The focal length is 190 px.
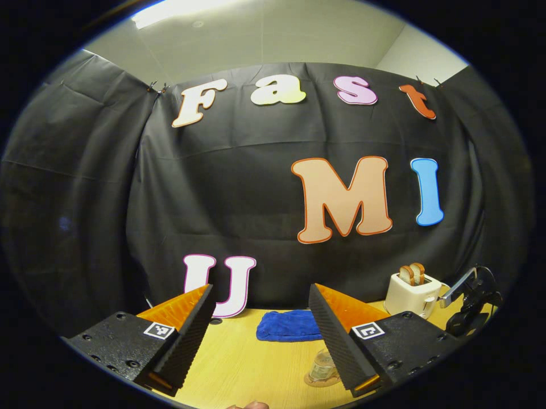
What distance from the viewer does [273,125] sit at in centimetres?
61.7

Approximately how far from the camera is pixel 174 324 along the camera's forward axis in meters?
0.071

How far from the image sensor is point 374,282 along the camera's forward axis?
544 millimetres

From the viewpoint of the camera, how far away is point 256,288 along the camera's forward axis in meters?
0.604

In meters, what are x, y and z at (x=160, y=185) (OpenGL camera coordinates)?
(-0.476, 0.094, -0.659)

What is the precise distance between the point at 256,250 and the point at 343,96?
78.8 centimetres

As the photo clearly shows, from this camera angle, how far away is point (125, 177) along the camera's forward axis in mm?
582

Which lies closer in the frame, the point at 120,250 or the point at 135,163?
the point at 120,250

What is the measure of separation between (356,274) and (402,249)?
0.209 metres

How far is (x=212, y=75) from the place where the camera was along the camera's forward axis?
752mm

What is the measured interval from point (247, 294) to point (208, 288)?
50.1cm

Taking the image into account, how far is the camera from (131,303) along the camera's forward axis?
50.5 centimetres

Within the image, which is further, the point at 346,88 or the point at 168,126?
the point at 168,126

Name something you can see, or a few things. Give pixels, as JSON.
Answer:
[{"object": "bottle", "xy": [323, 366]}]

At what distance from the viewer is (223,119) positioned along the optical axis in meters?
0.663

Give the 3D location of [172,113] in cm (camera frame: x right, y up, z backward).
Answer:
(-51.4, 54.3, -72.4)

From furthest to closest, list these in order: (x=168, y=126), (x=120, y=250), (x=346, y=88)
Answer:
(x=168, y=126) → (x=346, y=88) → (x=120, y=250)

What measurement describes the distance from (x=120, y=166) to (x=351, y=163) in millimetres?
909
